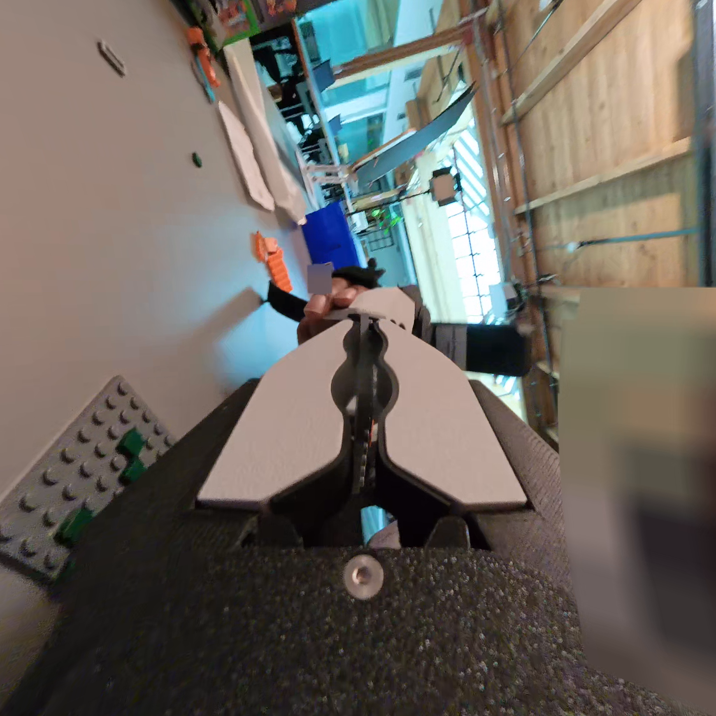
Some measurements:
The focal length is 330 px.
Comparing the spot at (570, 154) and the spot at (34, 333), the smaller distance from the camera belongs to the spot at (34, 333).
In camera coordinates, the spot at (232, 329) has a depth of 0.254m.
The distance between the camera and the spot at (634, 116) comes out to 2.799m.
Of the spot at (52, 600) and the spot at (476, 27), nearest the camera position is the spot at (52, 600).
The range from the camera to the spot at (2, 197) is 0.112m.
